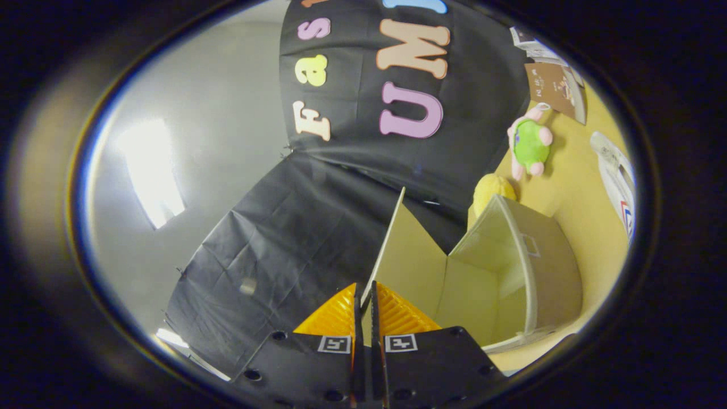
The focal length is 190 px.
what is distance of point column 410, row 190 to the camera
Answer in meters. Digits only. 1.101
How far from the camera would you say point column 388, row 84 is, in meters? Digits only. 0.700
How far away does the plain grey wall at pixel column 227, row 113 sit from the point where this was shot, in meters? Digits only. 0.881
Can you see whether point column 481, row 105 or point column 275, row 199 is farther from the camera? point column 275, row 199
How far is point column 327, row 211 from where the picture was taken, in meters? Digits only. 0.982
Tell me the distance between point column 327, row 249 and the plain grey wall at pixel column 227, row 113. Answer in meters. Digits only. 1.336
